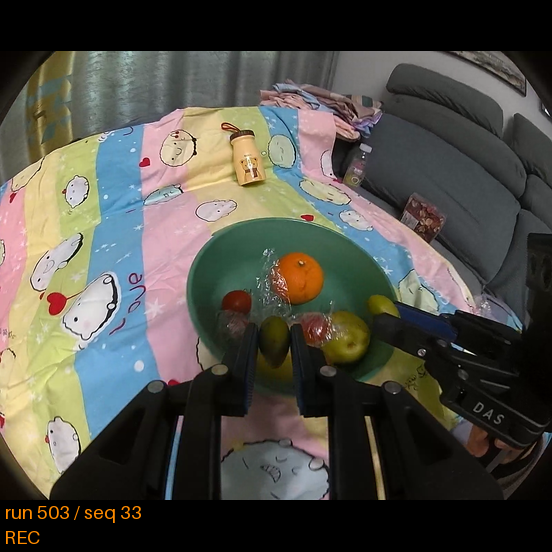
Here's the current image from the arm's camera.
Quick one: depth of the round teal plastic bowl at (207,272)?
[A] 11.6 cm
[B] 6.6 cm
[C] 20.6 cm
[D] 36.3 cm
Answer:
C
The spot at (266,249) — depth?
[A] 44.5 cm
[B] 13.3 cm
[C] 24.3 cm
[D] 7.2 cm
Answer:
C
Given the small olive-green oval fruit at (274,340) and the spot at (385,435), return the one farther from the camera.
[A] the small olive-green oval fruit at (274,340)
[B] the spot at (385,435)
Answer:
A
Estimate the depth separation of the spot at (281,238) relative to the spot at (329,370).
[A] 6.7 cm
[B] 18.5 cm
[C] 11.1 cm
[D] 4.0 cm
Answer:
B
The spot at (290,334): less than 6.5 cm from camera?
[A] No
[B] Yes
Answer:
A
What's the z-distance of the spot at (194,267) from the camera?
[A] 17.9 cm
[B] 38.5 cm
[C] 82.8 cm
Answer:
A
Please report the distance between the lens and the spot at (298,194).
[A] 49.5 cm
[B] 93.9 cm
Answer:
A
